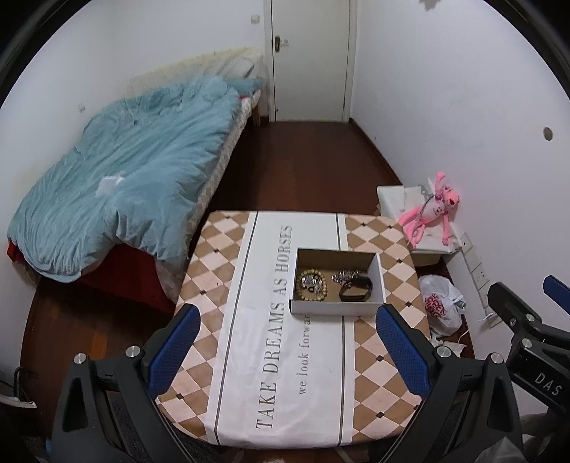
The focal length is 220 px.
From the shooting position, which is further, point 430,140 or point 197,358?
point 430,140

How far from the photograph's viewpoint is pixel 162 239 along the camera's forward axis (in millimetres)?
477

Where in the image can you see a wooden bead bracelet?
[314, 284]

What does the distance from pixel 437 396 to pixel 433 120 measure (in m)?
1.313

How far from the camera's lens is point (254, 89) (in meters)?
1.599

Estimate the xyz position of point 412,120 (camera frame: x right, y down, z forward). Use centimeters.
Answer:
(79.9, -76.9, 105.8)

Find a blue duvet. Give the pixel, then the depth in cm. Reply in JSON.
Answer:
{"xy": [125, 185], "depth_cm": 46.7}

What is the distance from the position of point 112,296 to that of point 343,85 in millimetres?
2774

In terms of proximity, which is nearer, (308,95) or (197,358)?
(197,358)

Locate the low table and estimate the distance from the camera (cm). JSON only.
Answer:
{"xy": [249, 356], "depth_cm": 37.6}

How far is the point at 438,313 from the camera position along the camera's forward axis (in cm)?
67.2

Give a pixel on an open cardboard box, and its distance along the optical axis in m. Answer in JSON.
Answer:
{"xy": [337, 306], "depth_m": 0.386}

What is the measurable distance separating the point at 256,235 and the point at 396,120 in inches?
55.13

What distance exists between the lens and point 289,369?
1.184ft

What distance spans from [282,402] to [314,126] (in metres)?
2.444

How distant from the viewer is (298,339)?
15.73 inches

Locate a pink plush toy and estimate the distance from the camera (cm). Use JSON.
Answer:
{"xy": [433, 214], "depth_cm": 86.6}

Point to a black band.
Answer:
[355, 287]

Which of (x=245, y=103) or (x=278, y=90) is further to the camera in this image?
(x=278, y=90)

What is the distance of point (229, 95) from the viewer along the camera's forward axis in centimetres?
119.6

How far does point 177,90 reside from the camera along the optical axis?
1.389m

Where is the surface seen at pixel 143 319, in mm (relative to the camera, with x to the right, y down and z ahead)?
(-687, 375, 842)

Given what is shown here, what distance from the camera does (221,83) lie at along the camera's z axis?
1285 mm
